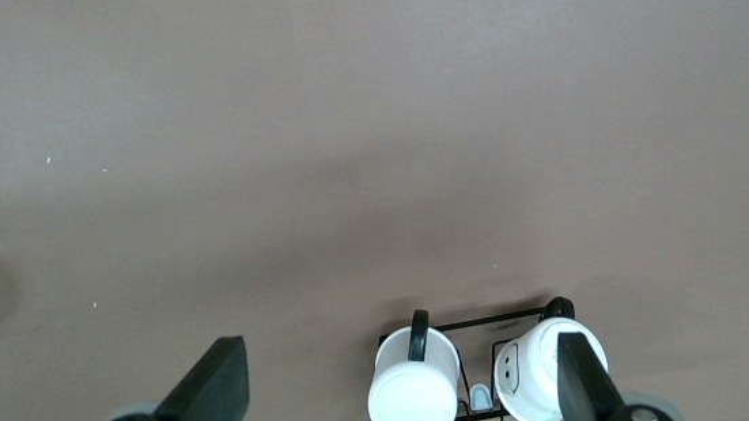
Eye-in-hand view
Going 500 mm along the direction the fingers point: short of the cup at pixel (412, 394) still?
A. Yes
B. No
B
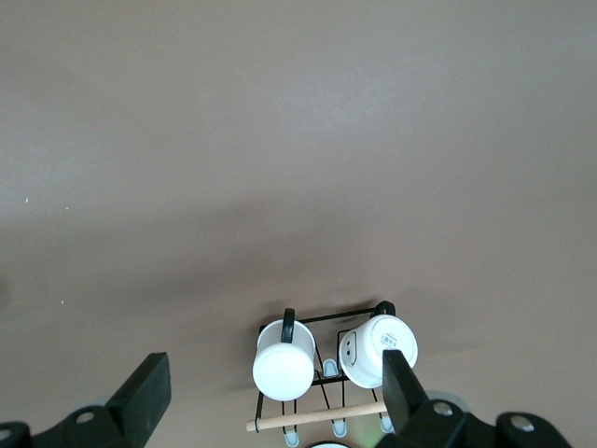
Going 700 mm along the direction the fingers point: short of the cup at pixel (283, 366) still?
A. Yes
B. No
B
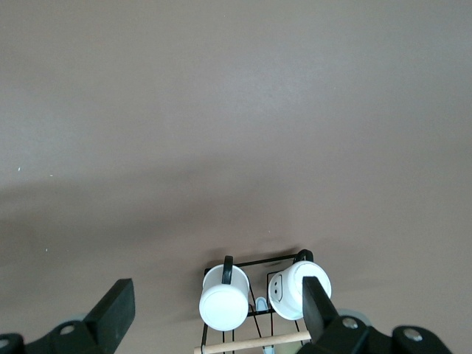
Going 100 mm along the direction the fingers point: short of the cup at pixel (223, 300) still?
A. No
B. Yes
B
